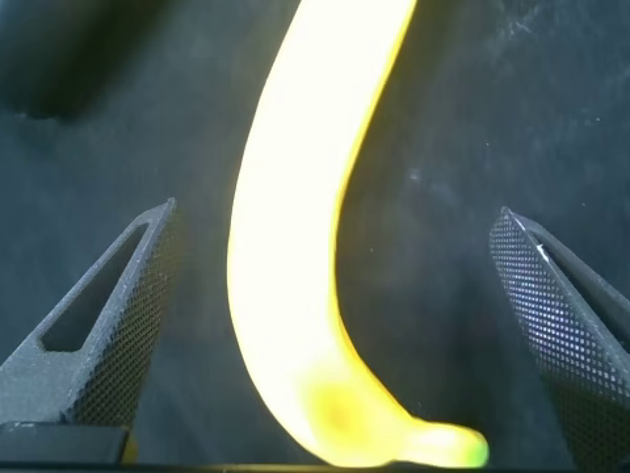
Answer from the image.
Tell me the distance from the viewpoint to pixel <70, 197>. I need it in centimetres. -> 15.2 cm.
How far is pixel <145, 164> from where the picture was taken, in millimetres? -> 149 mm.
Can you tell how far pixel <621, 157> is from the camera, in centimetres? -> 14.0 cm.
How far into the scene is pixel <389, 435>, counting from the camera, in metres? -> 0.118 m.
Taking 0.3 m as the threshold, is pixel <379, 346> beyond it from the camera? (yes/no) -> No.
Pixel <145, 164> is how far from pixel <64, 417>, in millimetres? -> 104 mm.
